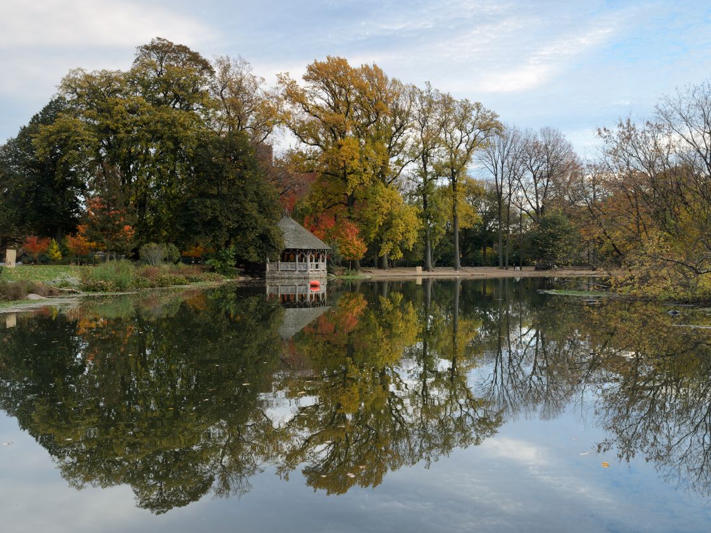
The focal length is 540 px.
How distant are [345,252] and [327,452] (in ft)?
127

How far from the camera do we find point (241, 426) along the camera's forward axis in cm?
566

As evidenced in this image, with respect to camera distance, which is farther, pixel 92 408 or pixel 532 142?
pixel 532 142

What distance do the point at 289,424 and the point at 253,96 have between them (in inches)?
1583

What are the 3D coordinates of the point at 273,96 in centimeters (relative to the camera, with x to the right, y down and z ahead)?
(-639, -1329, 4225)

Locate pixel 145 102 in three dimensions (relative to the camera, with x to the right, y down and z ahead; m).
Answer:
(-14.12, -11.02, 36.60)

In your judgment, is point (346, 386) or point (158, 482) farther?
point (346, 386)

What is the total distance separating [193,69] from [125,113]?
6.09 metres

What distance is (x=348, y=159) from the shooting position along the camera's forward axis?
41.1 metres

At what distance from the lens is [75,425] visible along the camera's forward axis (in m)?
5.76

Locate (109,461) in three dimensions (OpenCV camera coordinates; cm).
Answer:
(-217, 173, 482)

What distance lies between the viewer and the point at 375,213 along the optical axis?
43478 millimetres

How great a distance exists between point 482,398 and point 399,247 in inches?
1852

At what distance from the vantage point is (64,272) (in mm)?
27218

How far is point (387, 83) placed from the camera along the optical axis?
144ft

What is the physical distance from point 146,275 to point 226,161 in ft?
38.4

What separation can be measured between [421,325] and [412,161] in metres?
35.4

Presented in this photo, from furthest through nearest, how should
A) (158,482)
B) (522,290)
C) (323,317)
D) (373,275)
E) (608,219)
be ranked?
1. (373,275)
2. (522,290)
3. (608,219)
4. (323,317)
5. (158,482)

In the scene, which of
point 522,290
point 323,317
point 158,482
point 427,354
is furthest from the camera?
point 522,290

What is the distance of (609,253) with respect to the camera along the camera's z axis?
2442 centimetres

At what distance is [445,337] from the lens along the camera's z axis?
1172 cm

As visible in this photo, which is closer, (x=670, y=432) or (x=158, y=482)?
(x=158, y=482)

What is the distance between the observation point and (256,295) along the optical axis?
24553 millimetres
